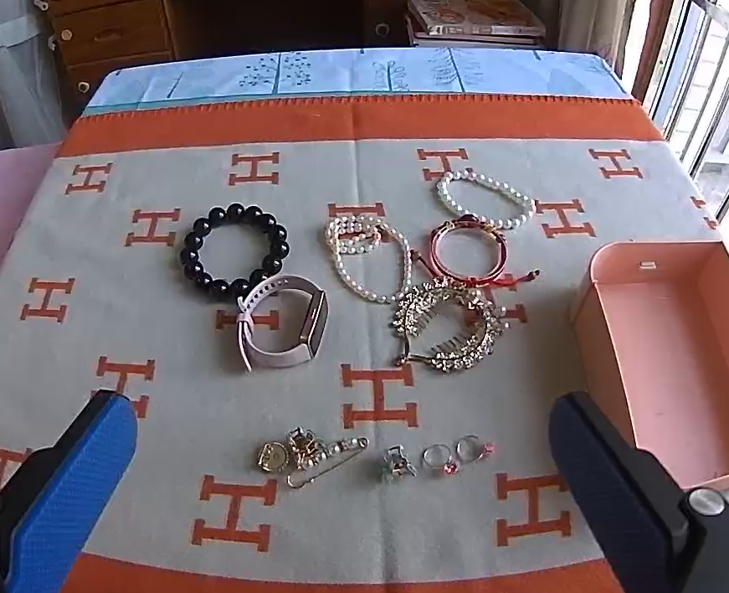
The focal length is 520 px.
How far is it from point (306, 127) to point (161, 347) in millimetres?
265

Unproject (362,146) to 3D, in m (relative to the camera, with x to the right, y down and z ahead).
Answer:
(-0.001, -0.139, 0.466)

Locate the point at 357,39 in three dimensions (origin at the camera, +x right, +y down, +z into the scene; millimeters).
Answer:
(-14, -672, 1233)

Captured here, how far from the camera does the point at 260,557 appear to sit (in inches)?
10.28

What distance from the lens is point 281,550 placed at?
26.4 centimetres

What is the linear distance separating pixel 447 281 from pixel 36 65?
1389 mm

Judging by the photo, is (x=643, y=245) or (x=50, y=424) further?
(x=643, y=245)

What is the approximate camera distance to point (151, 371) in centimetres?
33.0

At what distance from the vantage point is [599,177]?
1.445 feet

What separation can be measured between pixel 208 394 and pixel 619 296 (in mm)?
301

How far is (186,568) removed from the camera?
0.834 feet

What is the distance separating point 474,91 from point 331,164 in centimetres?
20.0

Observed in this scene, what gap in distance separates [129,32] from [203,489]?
1.227 m

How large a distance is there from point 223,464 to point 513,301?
0.226 m

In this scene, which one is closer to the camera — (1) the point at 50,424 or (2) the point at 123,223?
(1) the point at 50,424

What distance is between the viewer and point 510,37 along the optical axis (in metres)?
0.853

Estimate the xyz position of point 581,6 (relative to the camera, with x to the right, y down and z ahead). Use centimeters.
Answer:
(37.4, -47.6, 70.9)

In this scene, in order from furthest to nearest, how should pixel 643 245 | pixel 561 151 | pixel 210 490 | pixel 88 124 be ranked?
pixel 88 124 → pixel 561 151 → pixel 643 245 → pixel 210 490

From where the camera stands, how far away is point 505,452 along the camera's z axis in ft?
0.974

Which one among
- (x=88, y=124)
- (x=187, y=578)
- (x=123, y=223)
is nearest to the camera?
(x=187, y=578)

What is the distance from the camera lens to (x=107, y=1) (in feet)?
3.291

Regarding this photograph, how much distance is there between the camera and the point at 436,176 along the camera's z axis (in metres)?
0.441

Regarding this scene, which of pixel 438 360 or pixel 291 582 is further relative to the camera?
pixel 438 360
